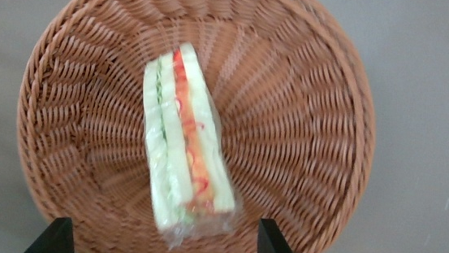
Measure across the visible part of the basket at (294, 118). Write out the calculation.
Physical size ~ 28.8 cm
Edges: (17, 126), (374, 126)
Size in pixels = 374 - 17 = 357 px
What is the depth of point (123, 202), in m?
0.32
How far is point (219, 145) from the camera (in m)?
0.21
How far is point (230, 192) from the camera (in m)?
0.19
